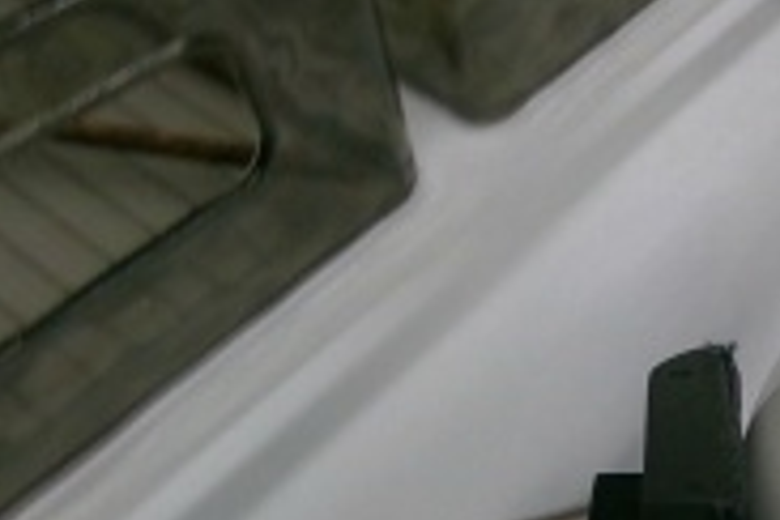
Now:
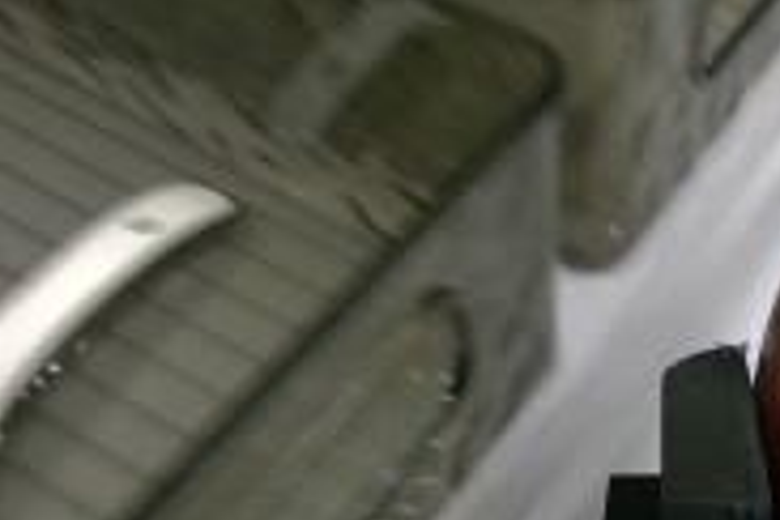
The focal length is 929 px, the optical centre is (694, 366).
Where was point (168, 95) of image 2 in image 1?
out of view
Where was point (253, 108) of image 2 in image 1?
out of view
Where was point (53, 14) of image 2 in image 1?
out of view
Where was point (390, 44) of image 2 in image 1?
out of view
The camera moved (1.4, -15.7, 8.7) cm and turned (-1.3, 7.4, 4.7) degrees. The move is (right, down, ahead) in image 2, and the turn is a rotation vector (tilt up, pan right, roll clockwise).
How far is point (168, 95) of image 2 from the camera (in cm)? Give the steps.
Match in image 1: out of view, so can't triangulate
Estimated depth ≈ 21.7 cm
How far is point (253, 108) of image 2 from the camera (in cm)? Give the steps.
Match in image 1: out of view, so can't triangulate
Estimated depth ≈ 20.4 cm
